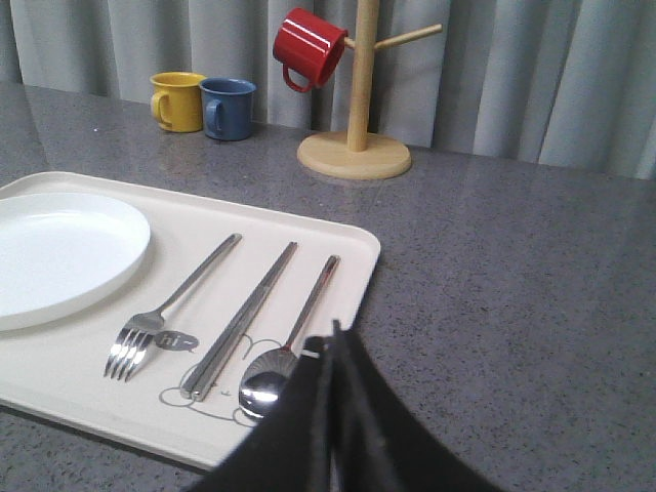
Where along the depth axis is the spot at pixel (27, 137), counting from the camera, in inches? Number only. 26
Tell me if the spot at pixel (580, 110) is beyond 40 inches from the camera. Return a boolean. false
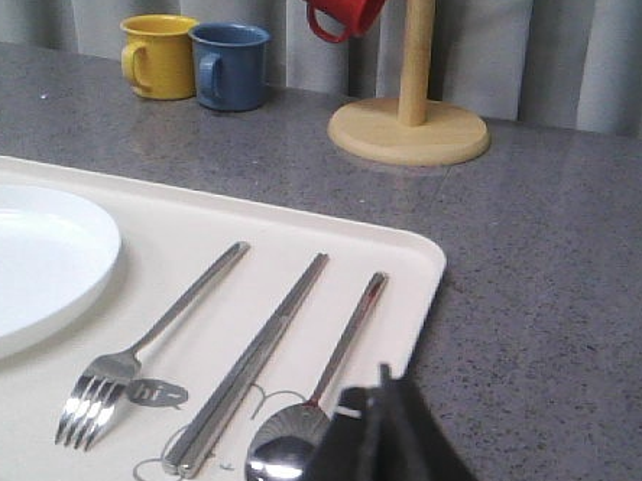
Where along the depth axis is the spot at pixel (493, 311), counting from the camera, in inches? Number only. 16
Tell me if the spot at pixel (315, 408) is beyond 20 inches from the camera. Return a boolean. false
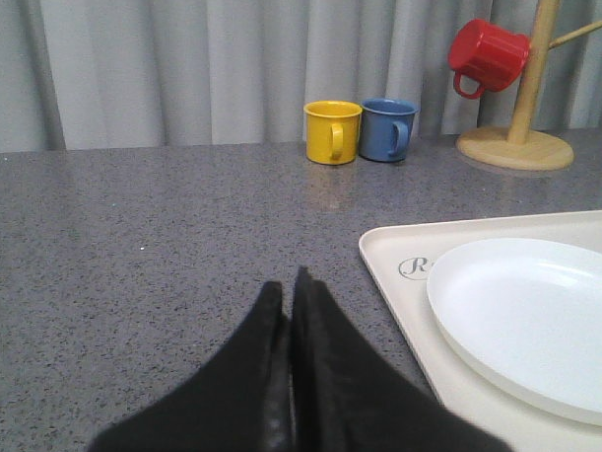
Where along the depth axis is the spot at pixel (279, 209), counting from the camera, in inches? Number only. 20
Tell me if the spot at pixel (78, 216) is beyond 10 inches from the camera. Return a boolean. true
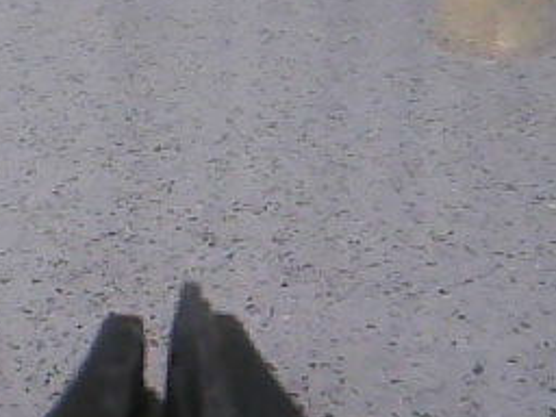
Where along the depth axis is the spot at pixel (103, 342), counting from the camera, in inches? Number only. 4
Tell me if the spot at pixel (376, 137) is beyond 7 inches from the camera. Return a boolean. true
